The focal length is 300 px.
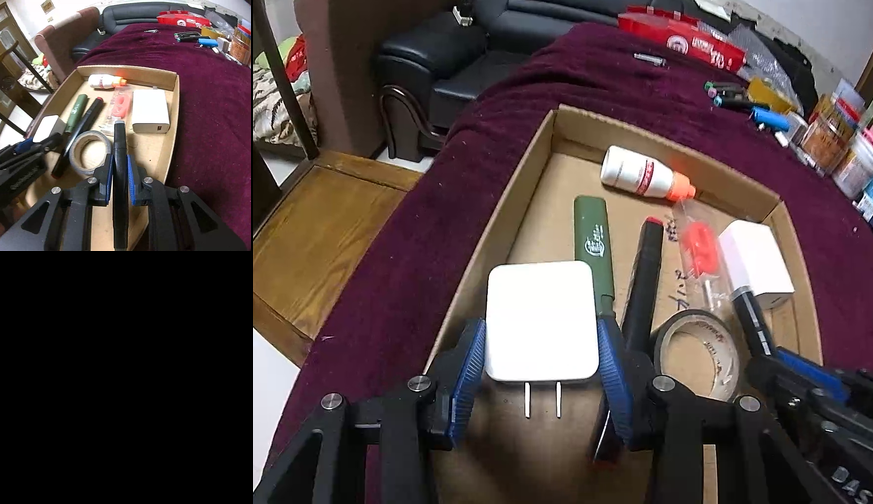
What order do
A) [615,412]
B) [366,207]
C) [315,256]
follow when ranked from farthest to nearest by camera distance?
[366,207] → [315,256] → [615,412]

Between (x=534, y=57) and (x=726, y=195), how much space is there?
0.270 m

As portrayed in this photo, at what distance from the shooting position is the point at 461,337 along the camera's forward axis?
10.1cm

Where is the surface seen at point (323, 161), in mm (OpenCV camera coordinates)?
(-541, -206, 510)

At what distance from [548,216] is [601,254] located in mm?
45

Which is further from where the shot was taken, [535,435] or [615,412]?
[535,435]

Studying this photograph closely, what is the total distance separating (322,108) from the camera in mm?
796

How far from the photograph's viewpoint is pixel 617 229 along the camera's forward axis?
19.0cm

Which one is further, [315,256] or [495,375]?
[315,256]

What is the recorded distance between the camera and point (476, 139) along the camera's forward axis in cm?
21.1

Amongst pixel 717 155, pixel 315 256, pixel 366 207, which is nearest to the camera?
pixel 717 155

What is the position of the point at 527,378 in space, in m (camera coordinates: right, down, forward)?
(-0.012, 0.046, 0.104)

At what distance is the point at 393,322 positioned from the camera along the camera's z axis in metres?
0.129

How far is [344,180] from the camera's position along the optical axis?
0.494 metres

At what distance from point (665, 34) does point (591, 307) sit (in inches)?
42.35

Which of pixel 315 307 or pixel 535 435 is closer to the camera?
pixel 535 435

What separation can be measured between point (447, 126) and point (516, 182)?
3.440 feet

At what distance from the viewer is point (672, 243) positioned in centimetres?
19.2

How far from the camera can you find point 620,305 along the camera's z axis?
161 millimetres

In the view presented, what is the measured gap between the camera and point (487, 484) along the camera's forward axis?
9.9 cm

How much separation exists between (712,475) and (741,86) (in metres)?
0.618

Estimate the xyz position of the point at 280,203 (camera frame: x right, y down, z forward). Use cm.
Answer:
(-59.3, -10.1, 42.5)

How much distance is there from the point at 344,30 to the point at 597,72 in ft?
3.158
